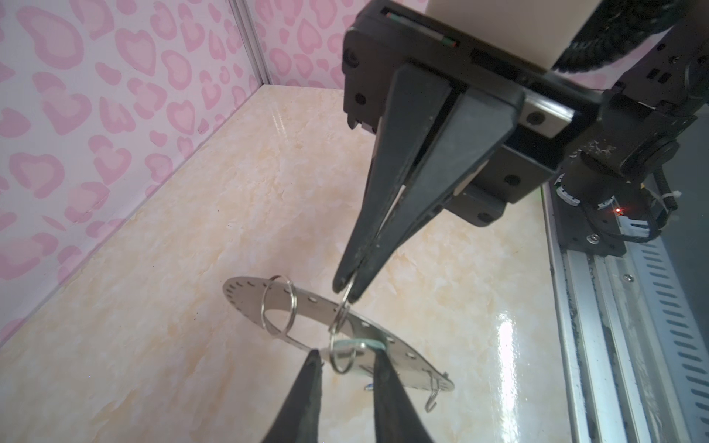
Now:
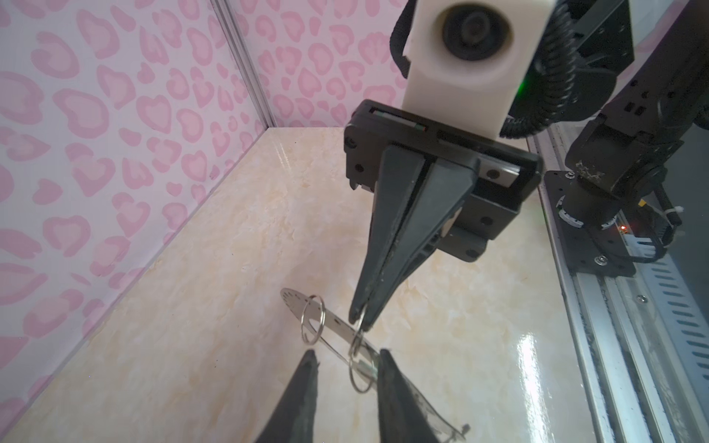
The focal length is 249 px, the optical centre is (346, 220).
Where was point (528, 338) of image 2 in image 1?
[512, 309]
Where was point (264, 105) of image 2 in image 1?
[259, 58]
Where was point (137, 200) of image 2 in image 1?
[117, 146]
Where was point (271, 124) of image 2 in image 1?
[267, 81]
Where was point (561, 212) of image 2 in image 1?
[559, 189]
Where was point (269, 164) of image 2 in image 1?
[262, 122]
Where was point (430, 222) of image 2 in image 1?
moved
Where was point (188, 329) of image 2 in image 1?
[169, 281]
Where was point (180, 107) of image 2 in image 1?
[165, 47]
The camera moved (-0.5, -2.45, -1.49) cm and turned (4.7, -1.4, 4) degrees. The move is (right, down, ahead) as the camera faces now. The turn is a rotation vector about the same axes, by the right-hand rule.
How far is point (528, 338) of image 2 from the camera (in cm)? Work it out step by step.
Same point in image 1: (512, 309)
Lens distortion: small, but non-square pixels can throw off triangulation
Depth ≈ 30.9 cm
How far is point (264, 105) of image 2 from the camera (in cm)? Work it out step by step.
Same point in image 1: (259, 58)
Lens distortion: small, but non-square pixels can throw off triangulation
Depth ≈ 79.7 cm
